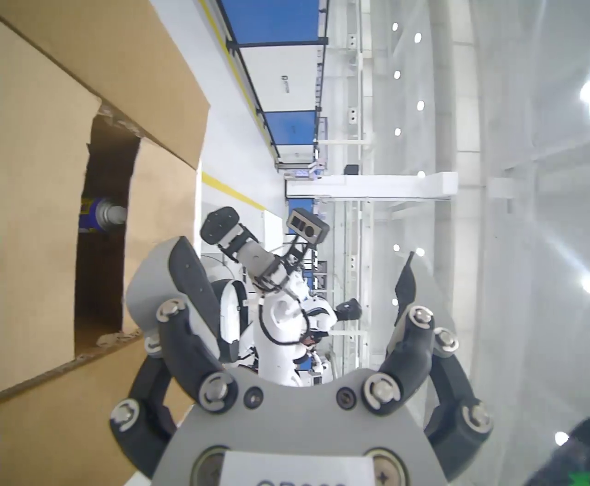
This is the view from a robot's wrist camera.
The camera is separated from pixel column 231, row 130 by 2.626 m.
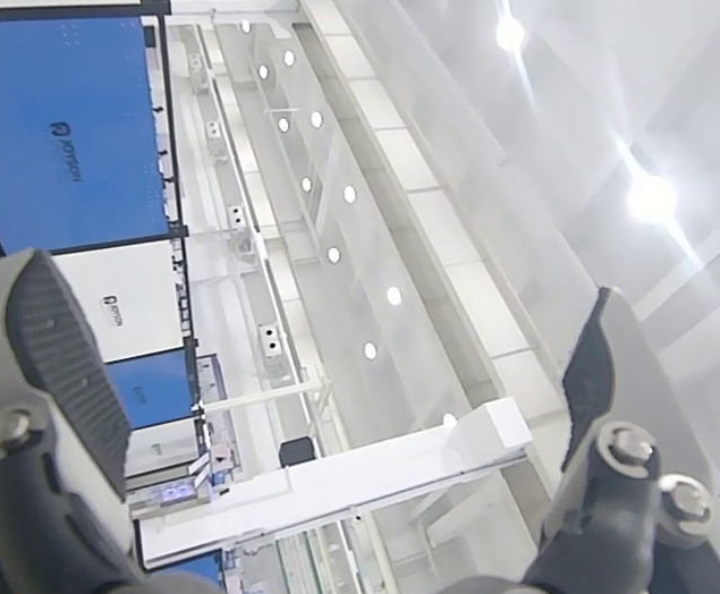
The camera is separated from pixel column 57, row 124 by 2.373 m.
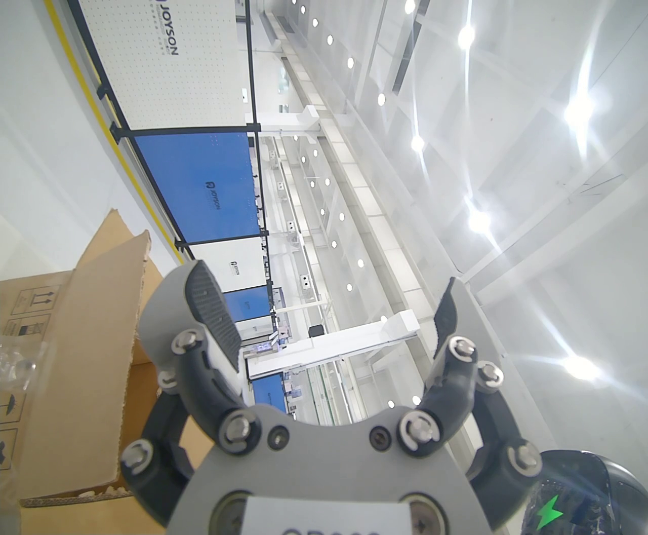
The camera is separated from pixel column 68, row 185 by 1.283 m.
